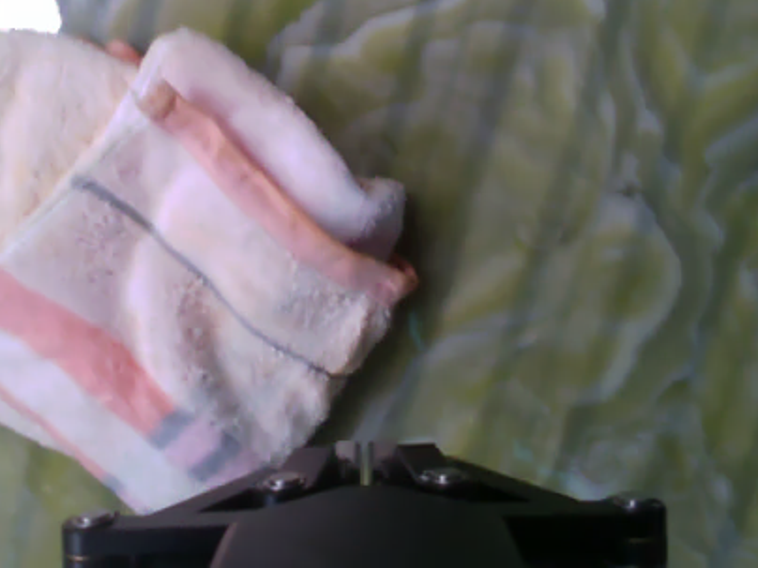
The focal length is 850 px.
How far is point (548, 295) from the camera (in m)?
0.384
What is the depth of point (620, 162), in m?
0.375
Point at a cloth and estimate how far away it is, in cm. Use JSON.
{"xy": [156, 325], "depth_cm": 34.8}
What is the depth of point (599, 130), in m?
0.374
